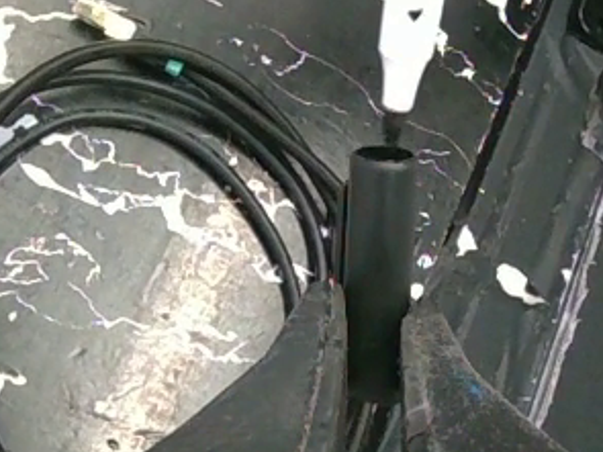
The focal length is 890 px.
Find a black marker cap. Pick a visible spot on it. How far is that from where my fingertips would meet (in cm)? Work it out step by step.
Where the fingertips would meet: pixel (372, 302), depth ≈ 14.9 cm
Black marker cap: pixel (377, 240), depth ≈ 14.1 cm
Forward = object depth − fingertip depth = 14.1 − 14.9 = -0.8 cm
Right of the fingertips ≈ 0.1 cm
Down from the fingertips ≈ -1.1 cm
Total distance = √(forward² + right² + down²) = √((-0.8)² + 0.1² + (-1.1)²) = 1.4 cm
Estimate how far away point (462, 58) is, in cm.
40.3
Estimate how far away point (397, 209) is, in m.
0.140
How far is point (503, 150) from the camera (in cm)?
40.7
